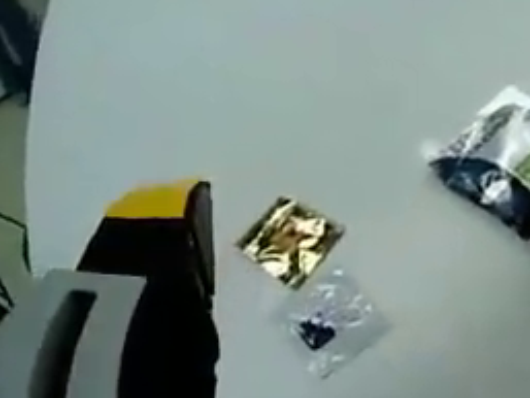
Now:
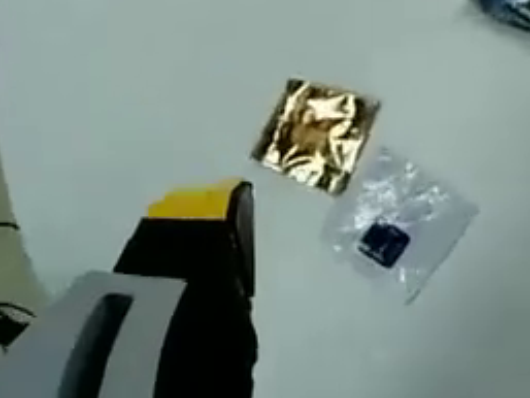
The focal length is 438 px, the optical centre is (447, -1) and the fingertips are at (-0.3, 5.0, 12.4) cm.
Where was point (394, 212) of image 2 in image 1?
[331, 311]
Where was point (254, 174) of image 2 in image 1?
[236, 257]
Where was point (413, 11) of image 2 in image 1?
[387, 167]
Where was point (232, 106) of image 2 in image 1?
[231, 203]
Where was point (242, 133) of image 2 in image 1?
[234, 225]
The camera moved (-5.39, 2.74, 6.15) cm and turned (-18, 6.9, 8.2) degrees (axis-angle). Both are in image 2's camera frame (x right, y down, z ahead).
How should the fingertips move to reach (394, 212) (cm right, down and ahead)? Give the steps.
Same point in image 1: (331, 311)
Lens distortion: too large to triangulate
Depth by eye ≈ 21.0 cm
Right of the camera ≈ -2.8 cm
Down from the camera ≈ 11.2 cm
From the fingertips = (right, down, depth) − fingertips = (-2.8, 11.2, 21.0) − (-0.3, 5.0, 12.4) = (-2.5, 6.2, 8.6) cm
If I closed now, would that point be between the fingertips? no
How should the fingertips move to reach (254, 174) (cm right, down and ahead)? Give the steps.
Same point in image 1: (236, 257)
Lens distortion: too large to triangulate
Depth by eye ≈ 22.9 cm
Right of the camera ≈ -11.6 cm
Down from the camera ≈ 10.5 cm
From the fingertips = (right, down, depth) − fingertips = (-11.6, 10.5, 22.9) − (-0.3, 5.0, 12.4) = (-11.3, 5.5, 10.5) cm
If I closed now, would that point be between the fingertips? no
